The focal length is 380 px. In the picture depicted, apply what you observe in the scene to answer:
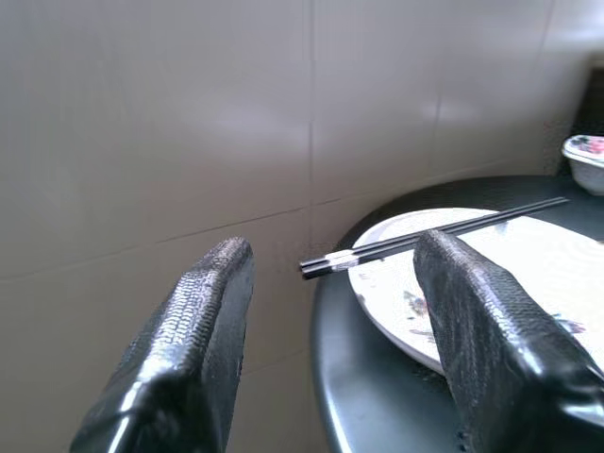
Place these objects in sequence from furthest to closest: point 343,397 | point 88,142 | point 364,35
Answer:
point 364,35
point 88,142
point 343,397

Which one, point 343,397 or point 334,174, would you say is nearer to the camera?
point 343,397

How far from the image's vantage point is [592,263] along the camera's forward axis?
1.014ft

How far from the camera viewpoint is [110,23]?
0.301 meters

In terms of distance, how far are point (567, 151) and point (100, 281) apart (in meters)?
0.594

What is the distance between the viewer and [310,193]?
463 mm

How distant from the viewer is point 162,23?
0.318 meters

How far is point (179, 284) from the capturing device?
0.239 feet

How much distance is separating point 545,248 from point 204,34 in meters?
0.354

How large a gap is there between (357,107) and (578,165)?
30.4 centimetres

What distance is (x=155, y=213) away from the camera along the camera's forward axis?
1.260ft

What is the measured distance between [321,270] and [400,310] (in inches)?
2.44

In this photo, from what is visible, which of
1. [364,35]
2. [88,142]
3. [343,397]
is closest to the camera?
[343,397]

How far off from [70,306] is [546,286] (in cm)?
43.8

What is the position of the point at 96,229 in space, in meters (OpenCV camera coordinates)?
(-0.195, 0.008, 0.364)

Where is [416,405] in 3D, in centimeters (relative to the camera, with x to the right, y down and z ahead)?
(6.9, 10.9, 22.6)

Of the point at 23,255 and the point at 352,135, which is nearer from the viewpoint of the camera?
the point at 23,255

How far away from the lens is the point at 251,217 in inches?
17.25

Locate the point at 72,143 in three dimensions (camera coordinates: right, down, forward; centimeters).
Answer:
(-19.4, -6.6, 32.3)

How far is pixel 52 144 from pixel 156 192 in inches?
3.69

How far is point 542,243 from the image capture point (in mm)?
336

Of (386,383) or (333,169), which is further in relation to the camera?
(333,169)

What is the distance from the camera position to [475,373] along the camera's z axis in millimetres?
70
